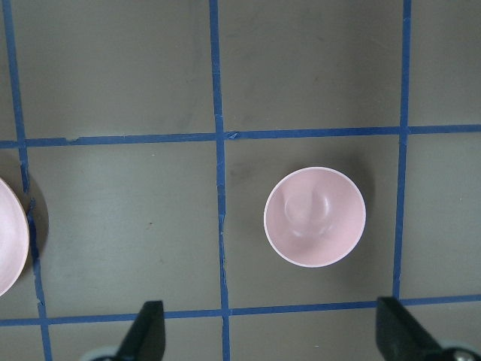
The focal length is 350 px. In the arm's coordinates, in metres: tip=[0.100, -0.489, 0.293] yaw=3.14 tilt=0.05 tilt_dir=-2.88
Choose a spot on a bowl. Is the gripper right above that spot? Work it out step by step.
Bowl: pixel (314, 210)
Going straight down, the gripper lands at: (241, 206)
Gap right in the picture: about 0.095 m
Gap up in the picture: about -0.009 m
Picture right, in the arm's axes = (cos(yaw), sin(yaw)) = (cos(3.14), sin(3.14)) = (-1.000, 0.002)
Picture up, in the arm's axes = (-sin(yaw), cos(yaw)) = (-0.002, -1.000)
Move = gap right * picture right + gap up * picture up = 0.095 * (-1.000, 0.002) + (-0.009) * (-0.002, -1.000) = (-0.095, 0.009) m
Goal = tip + move = (0.100, -0.489) + (-0.095, 0.009) = (0.005, -0.480) m
Length of the move = sqrt((-0.095)^2 + 0.009^2) = 0.095 m
Lined up (within 0.02 m)? 0.095 >= 0.02, so no
